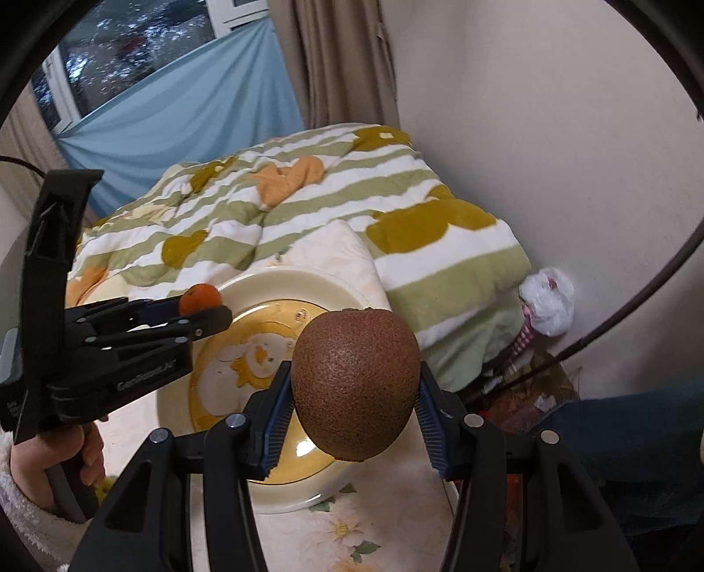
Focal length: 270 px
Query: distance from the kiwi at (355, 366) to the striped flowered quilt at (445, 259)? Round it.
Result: roughly 13 inches
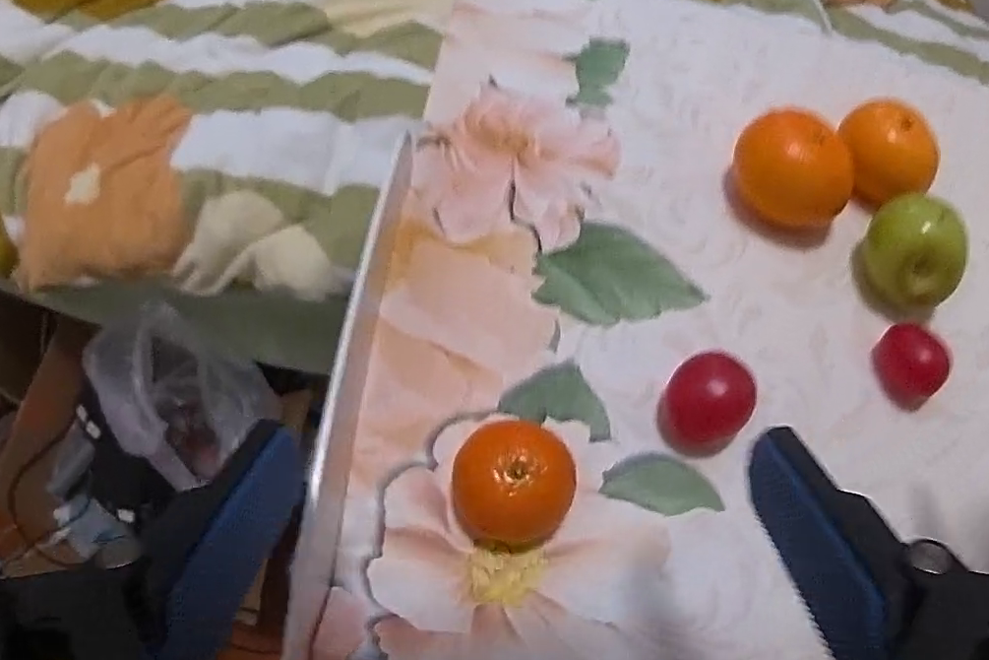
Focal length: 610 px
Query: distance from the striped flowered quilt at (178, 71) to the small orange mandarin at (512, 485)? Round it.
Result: roughly 24 inches
